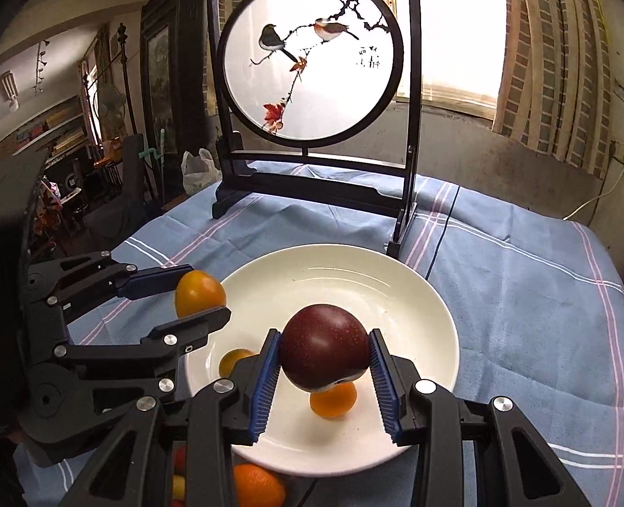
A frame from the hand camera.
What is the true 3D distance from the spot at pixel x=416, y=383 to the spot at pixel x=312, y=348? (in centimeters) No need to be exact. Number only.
4
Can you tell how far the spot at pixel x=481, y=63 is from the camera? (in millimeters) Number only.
630
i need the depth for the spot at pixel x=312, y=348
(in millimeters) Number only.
99
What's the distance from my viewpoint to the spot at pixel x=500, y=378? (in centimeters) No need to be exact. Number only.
20
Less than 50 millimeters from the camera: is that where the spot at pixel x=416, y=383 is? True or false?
False
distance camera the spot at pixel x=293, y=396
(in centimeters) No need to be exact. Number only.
21
